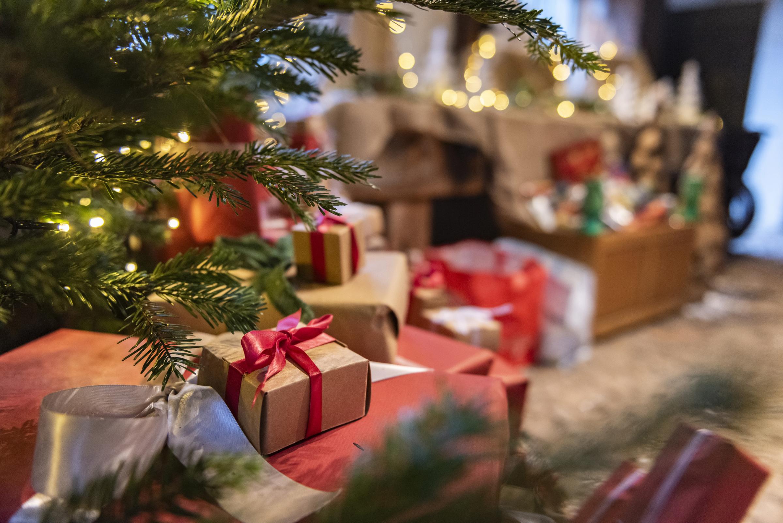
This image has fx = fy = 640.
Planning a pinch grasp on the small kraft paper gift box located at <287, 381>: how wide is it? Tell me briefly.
That'd be about 129 millimeters.

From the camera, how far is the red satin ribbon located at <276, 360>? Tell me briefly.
The camera is 480 millimeters from the red satin ribbon located at <276, 360>.

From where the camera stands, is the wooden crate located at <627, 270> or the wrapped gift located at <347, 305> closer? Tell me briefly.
The wrapped gift.

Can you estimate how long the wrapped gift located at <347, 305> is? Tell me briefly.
About 251 millimeters, I think.

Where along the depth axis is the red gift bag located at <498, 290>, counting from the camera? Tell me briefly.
1438 millimeters or so.

